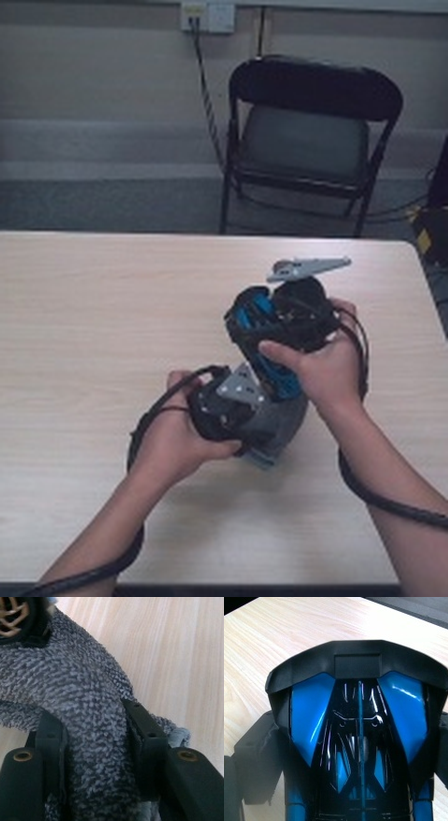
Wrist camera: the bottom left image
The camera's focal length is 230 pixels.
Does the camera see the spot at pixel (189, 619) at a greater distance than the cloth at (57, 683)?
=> Yes
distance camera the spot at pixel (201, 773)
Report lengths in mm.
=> Approximately 67 mm
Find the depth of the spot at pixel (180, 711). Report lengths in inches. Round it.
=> Approximately 7 in
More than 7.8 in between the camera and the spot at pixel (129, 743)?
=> No
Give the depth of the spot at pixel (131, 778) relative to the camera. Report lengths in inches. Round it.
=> Approximately 3 in
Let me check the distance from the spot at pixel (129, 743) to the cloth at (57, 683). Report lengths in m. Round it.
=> Approximately 0.03 m
